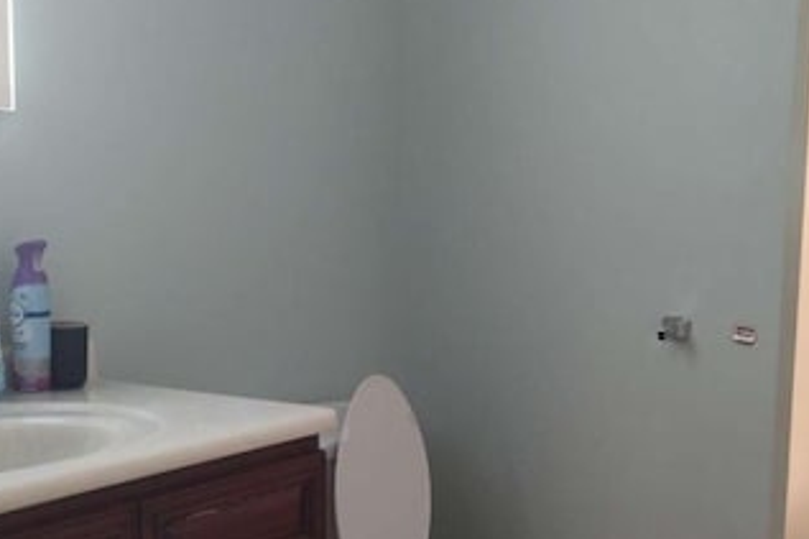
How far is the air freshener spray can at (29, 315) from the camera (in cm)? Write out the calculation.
Edges: (29, 239), (29, 392)
Physical size ≈ 24.8 cm
Apparent size = 392 − 239 = 153 px
Focal length ≈ 1080 px
Depth = focal length × physical size ÷ apparent size = 1080 × 24.8 ÷ 153 = 175.1 cm
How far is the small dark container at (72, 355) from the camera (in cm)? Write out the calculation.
Edges: (70, 320), (69, 391)
Physical size ≈ 11.8 cm
Apparent size = √((70 − 69)² + (391 − 320)²) = 71 px
Depth = focal length × physical size ÷ apparent size = 1080 × 11.8 ÷ 71 = 179.5 cm
